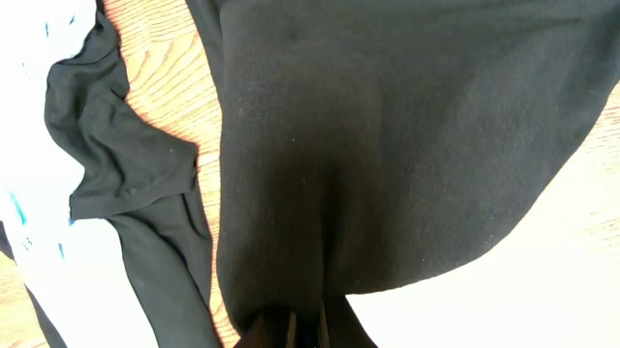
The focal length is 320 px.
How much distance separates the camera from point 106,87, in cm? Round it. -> 33cm
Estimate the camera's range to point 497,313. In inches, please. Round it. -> 13in
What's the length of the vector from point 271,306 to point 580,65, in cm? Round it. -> 33cm
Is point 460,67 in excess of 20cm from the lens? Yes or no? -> yes
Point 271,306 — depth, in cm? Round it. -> 7cm
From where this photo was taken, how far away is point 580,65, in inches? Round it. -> 10in
